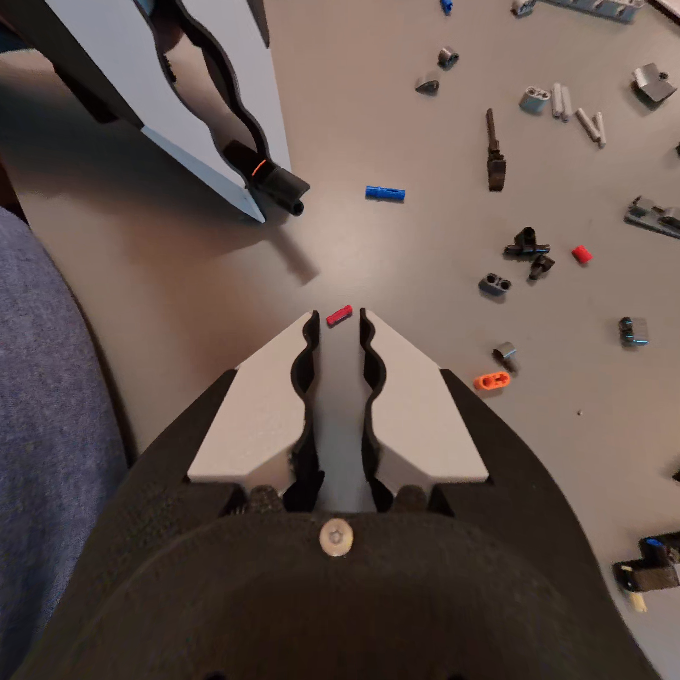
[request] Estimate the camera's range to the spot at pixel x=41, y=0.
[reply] 9.4 cm.
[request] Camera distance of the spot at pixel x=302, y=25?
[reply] 20.6 cm.
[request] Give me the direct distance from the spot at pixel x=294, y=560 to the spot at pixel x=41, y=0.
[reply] 18.0 cm.
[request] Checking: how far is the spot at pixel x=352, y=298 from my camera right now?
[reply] 16.2 cm.
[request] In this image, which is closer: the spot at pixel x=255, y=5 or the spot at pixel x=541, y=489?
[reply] The spot at pixel x=541, y=489.
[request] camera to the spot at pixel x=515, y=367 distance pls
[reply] 14.7 cm.
